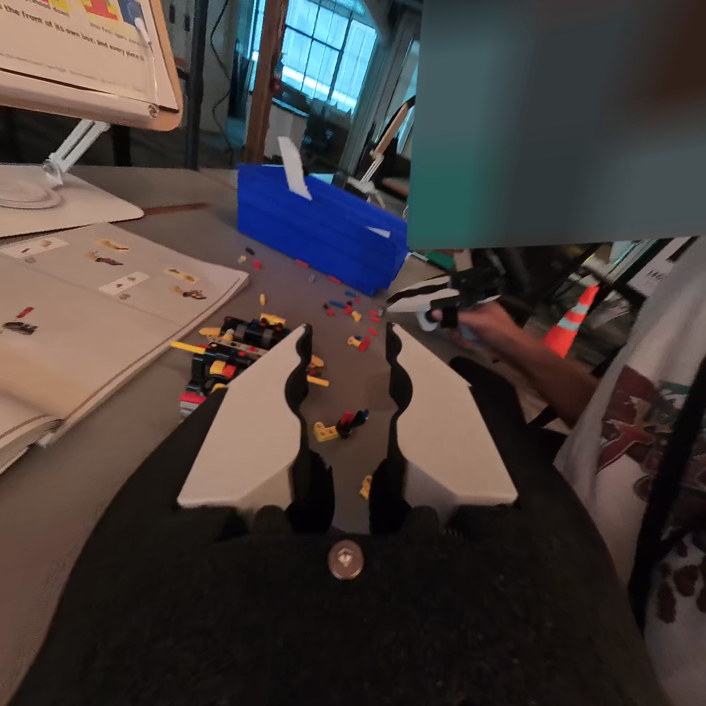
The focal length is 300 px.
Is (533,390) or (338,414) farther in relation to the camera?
(533,390)

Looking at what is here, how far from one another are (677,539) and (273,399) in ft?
0.853

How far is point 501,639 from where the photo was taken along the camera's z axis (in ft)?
0.136

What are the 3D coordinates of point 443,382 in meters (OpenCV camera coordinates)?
(0.029, 0.010, 0.095)

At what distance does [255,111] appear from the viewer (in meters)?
3.680

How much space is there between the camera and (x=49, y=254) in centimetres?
29.7

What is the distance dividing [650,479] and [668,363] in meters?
0.088

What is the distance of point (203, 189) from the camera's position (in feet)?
2.026

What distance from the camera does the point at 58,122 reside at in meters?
2.461

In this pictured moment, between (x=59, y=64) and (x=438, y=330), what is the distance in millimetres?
534

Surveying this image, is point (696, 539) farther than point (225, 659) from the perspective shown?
Yes

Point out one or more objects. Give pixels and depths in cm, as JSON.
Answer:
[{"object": "tilted stand", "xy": [76, 57], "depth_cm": 28.6}, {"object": "orange traffic cone", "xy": [571, 320], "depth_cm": 188.1}]

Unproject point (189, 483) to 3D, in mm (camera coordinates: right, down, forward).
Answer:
(-36, 29, 65)

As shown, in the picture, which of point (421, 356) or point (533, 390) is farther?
point (533, 390)

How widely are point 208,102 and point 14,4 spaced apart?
5.743 metres

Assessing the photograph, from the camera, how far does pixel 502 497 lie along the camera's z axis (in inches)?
2.48

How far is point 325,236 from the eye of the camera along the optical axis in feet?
1.548

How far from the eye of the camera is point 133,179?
0.524 metres
